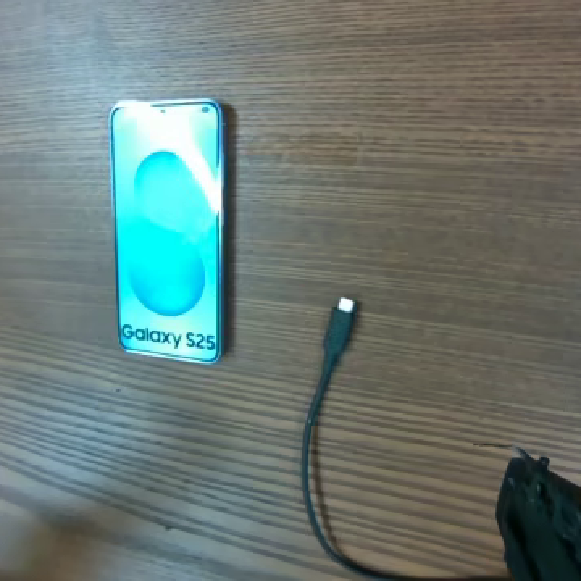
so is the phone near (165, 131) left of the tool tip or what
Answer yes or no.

Yes

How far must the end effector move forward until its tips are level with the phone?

Approx. 0.228 m

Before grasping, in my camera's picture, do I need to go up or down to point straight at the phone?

Up

